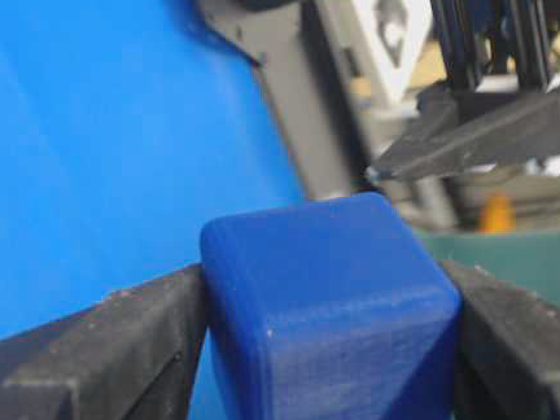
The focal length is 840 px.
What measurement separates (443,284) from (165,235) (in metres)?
0.45

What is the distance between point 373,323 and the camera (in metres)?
0.14

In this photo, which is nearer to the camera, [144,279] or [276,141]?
[144,279]

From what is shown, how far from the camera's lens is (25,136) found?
0.48 meters

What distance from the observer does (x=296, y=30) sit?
0.79m

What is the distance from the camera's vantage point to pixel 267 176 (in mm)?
709

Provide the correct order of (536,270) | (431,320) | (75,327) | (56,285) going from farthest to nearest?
1. (536,270)
2. (56,285)
3. (431,320)
4. (75,327)

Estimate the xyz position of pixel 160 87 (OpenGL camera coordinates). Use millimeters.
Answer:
(-83, 84, -593)

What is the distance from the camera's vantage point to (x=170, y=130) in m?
0.60

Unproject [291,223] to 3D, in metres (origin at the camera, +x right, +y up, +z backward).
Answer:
(0.002, -0.003, -0.164)

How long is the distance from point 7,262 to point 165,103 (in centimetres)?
18.4

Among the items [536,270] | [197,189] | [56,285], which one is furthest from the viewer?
[536,270]

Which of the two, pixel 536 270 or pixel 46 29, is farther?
pixel 536 270

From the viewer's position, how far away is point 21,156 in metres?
0.47

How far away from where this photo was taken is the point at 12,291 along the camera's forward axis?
458 mm

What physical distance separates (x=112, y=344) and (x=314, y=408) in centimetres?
4.3

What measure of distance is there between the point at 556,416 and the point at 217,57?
595 millimetres

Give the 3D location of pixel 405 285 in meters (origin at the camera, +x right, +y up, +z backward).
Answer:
(0.021, -0.013, -0.141)

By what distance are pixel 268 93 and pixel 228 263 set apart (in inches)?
22.59

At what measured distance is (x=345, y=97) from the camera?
850 millimetres

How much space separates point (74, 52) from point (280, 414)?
1.386ft

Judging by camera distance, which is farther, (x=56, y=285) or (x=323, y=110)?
(x=323, y=110)

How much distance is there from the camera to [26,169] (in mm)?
477
